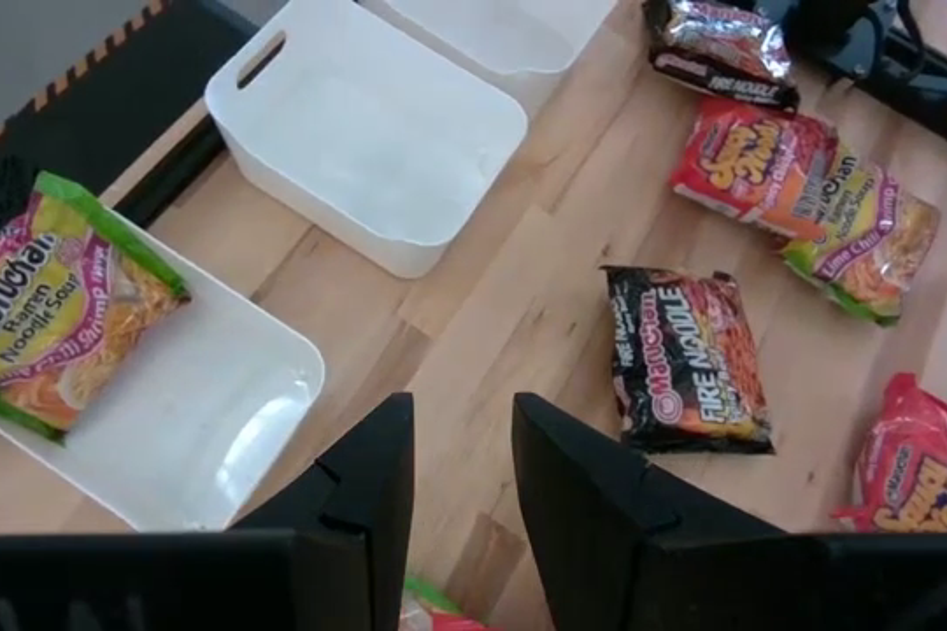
How far is the green-edged Maruchan noodle packet at column 16, row 342 beyond where the jaws currently end, along the gripper axis? Tell me briefly.
Answer: Roughly 7.5 in.
Is the gripper to the left of the green-edged Maruchan noodle packet at column 16, row 342 in the image? Yes or no?
Answer: no
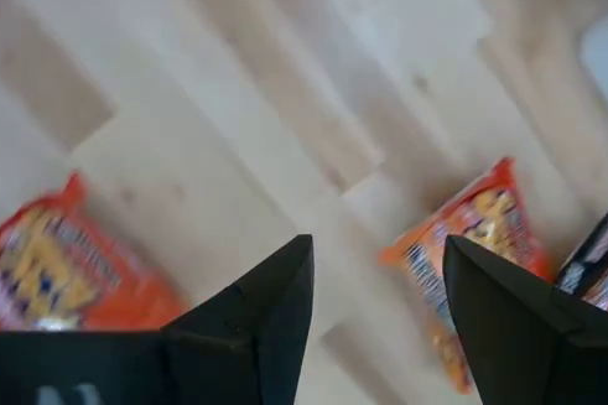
How far is the orange packet at column 482, row 214 beyond where the jaws currently end, along the gripper axis? Tell me briefly.
Answer: Roughly 6.5 in.
Is the gripper to the left of the orange packet at column 482, row 214 in the image? Yes or no?
Answer: yes
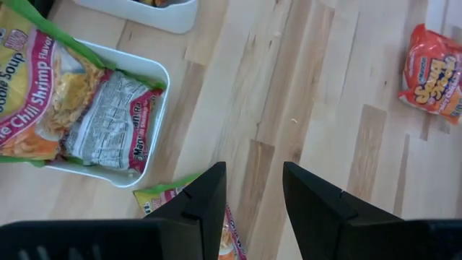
How far is the green-edged Maruchan packet at column 53, row 71 beyond where the jaws currently end, along the gripper axis? Tell me briefly.
Answer: Roughly 5.2 in.
Is the gripper to the left of the green-edged Maruchan packet at column 53, row 71 in the image? Yes or no?
Answer: no
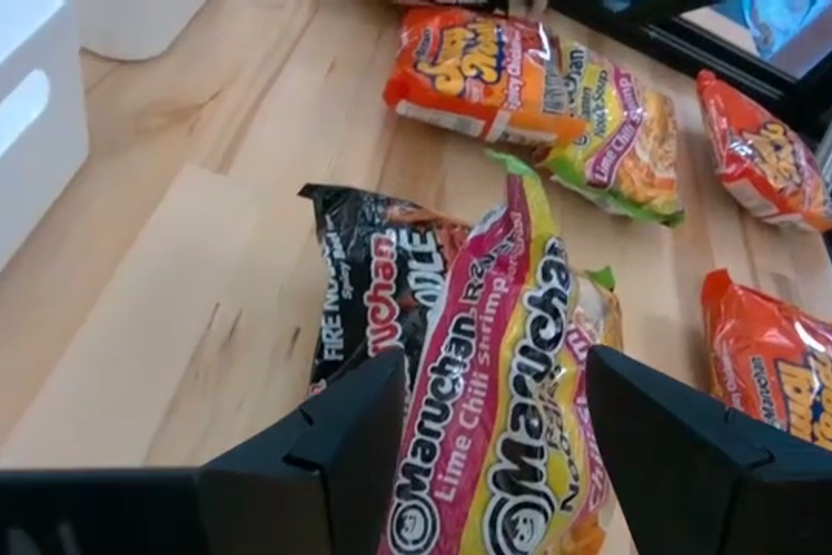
How far is the red-orange glossy Spicy Chicken packet at column 476, row 84 beyond where the jaws currently end, along the gripper axis? Tell me briefly.
Answer: Roughly 9.0 in.
